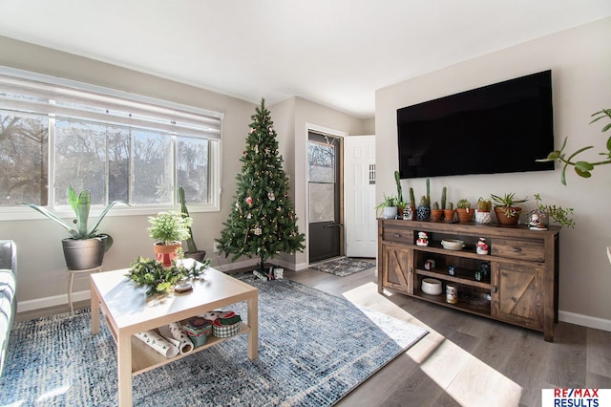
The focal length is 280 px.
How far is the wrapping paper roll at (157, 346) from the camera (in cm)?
147.5
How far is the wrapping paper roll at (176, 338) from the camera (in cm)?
153.8
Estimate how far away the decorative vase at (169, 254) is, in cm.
215.0
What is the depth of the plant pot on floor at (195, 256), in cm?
333.2
